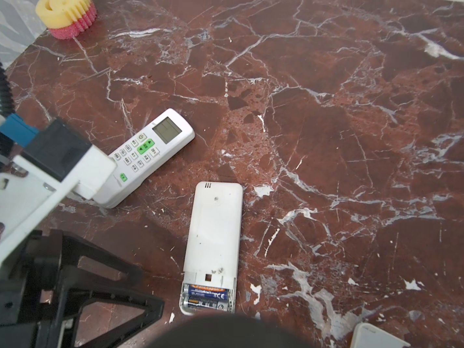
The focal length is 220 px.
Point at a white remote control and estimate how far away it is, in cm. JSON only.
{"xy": [162, 138], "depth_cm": 28.5}
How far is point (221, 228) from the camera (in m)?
0.226
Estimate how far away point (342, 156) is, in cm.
25.4
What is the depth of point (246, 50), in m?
0.345
